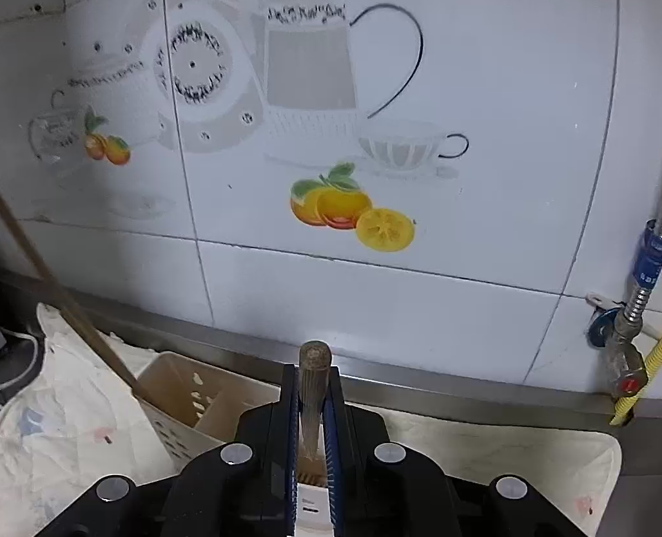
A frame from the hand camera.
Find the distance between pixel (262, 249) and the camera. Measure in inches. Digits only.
13.8
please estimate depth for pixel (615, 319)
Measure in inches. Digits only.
10.2
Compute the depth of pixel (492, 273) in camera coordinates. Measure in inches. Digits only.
11.8
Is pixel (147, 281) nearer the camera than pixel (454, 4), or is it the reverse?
pixel (454, 4)
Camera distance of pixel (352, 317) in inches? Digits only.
14.3
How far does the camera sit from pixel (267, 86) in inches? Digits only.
10.5
